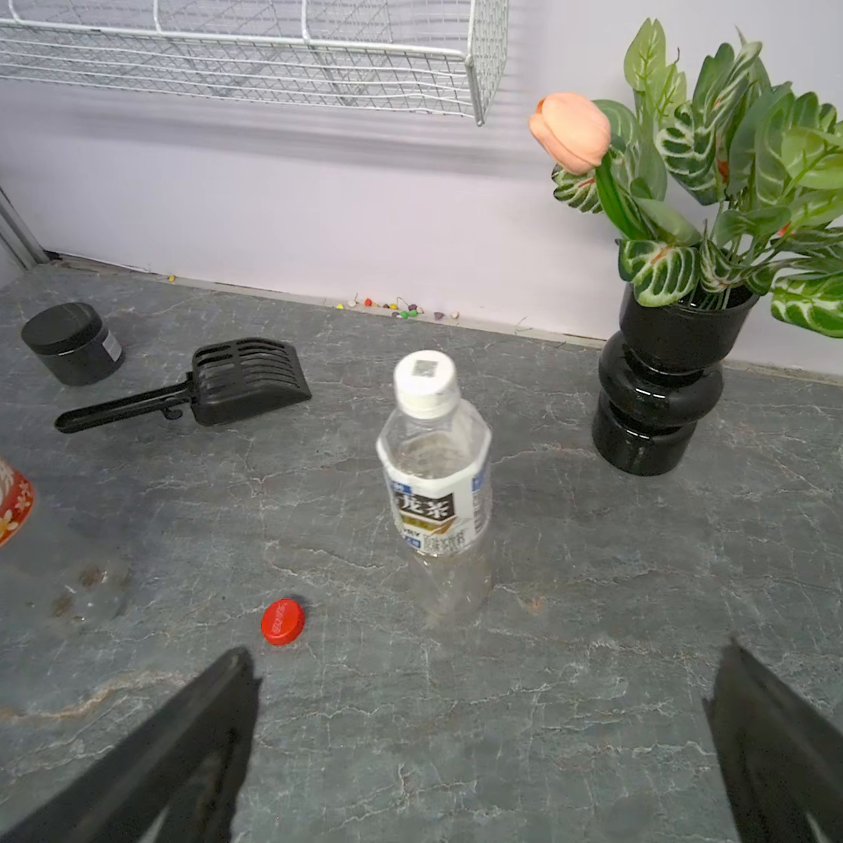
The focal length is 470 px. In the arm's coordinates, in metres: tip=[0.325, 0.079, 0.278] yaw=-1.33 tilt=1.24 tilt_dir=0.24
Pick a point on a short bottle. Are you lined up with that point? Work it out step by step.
Short bottle: at (436, 482)
Going straight down, the gripper lands at: (483, 829)
Gap right in the image ~ -0.025 m
Gap up in the image ~ 0.113 m
Image right, in the arm's axes = (cos(yaw), sin(yaw)) = (cos(-1.33), sin(-1.33)) = (0.238, -0.971)
Image up, in the arm's axes = (-sin(yaw), cos(yaw)) = (0.971, 0.238)
Move = gap right * image right + gap up * image up = -0.025 * (0.238, -0.971) + 0.113 * (0.971, 0.238) = (0.104, 0.051) m
Target = tip + move = (0.325, 0.079) + (0.104, 0.051) = (0.429, 0.130) m
Length of the move = sqrt(0.104**2 + 0.051**2) = 0.116 m
Lined up (within 0.02 m)? 0.116 >= 0.02, so no
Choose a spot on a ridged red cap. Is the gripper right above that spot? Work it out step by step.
Ridged red cap: at (284, 622)
Going straight down, the gripper lands at: (483, 829)
Gap right in the image ~ -0.148 m
Gap up in the image ~ 0.109 m
Image right, in the arm's axes = (cos(yaw), sin(yaw)) = (cos(-1.33), sin(-1.33)) = (0.238, -0.971)
Image up, in the arm's axes = (-sin(yaw), cos(yaw)) = (0.971, 0.238)
Move = gap right * image right + gap up * image up = -0.148 * (0.238, -0.971) + 0.109 * (0.971, 0.238) = (0.071, 0.170) m
Target = tip + move = (0.325, 0.079) + (0.071, 0.170) = (0.396, 0.249) m
Length of the move = sqrt(0.071**2 + 0.170**2) = 0.184 m
Lined up (within 0.02 m)? 0.184 >= 0.02, so no
